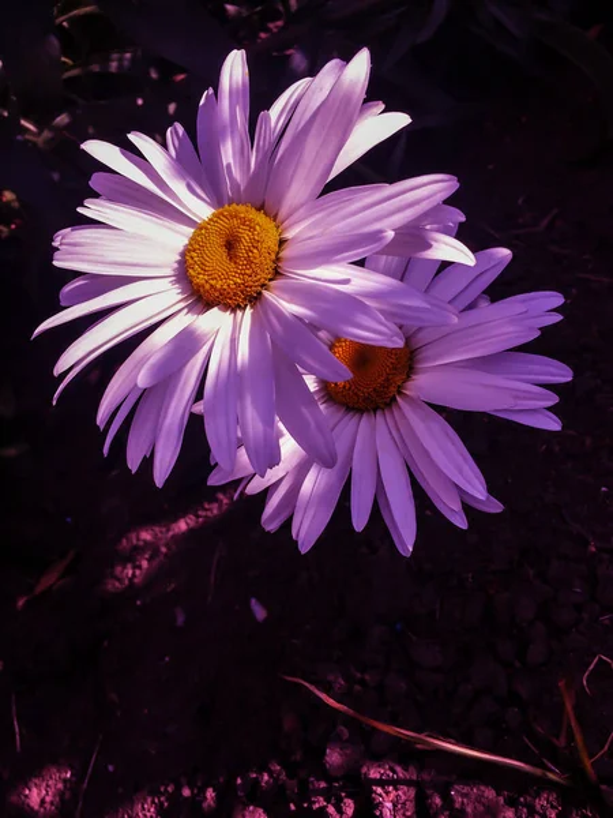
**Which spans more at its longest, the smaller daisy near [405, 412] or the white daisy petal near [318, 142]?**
smaller daisy

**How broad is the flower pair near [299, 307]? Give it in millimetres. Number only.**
88

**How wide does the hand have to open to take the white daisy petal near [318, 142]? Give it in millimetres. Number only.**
10

